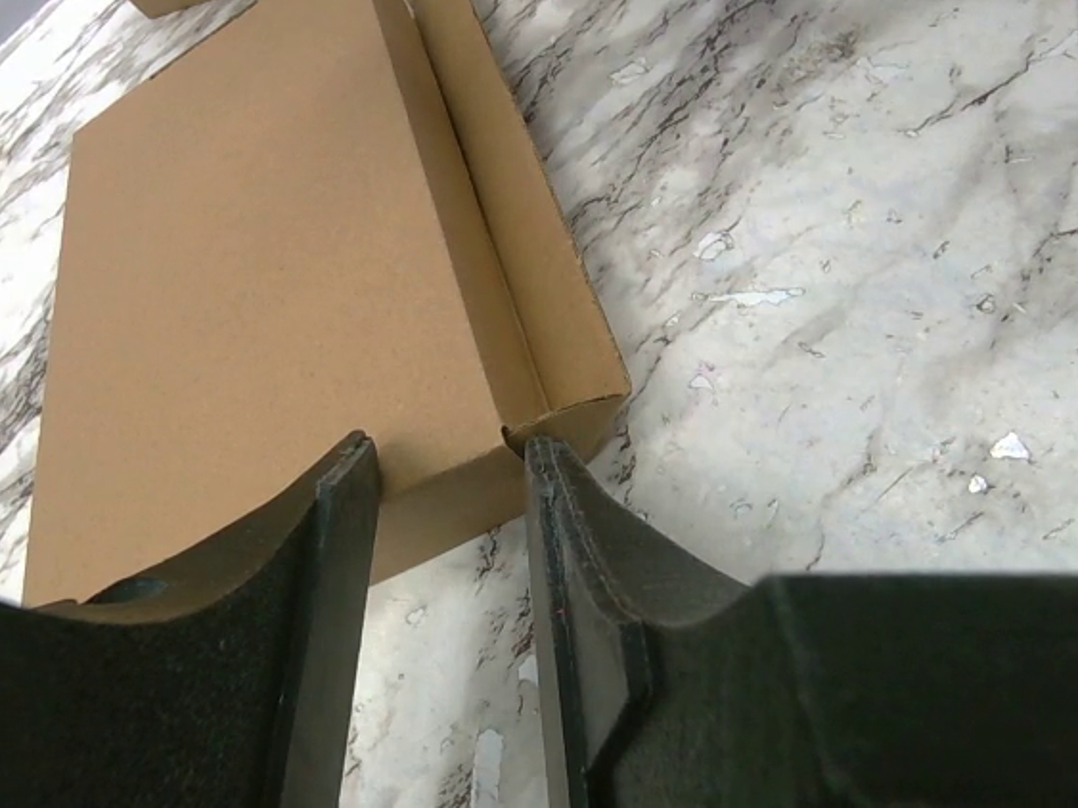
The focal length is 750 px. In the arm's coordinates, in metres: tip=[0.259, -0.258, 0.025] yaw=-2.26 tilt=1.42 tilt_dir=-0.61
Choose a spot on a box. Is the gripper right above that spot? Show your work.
Box: at (320, 247)
Where the gripper would land: (455, 451)
Gap right in the picture ≈ -0.032 m
Gap up in the picture ≈ 0.055 m
Picture right, in the arm's axes = (cos(yaw), sin(yaw)) = (cos(-2.26), sin(-2.26)) = (-0.636, -0.772)
Picture up, in the arm's axes = (-sin(yaw), cos(yaw)) = (0.772, -0.636)
Move = gap right * picture right + gap up * picture up = -0.032 * (-0.636, -0.772) + 0.055 * (0.772, -0.636) = (0.063, -0.010) m
New position = tip + move = (0.259, -0.258) + (0.063, -0.010) = (0.322, -0.268) m
Distance to move = sqrt(0.063^2 + (-0.010)^2) = 0.064 m
Lined up (within 0.02 m)? 0.064 >= 0.02, so no
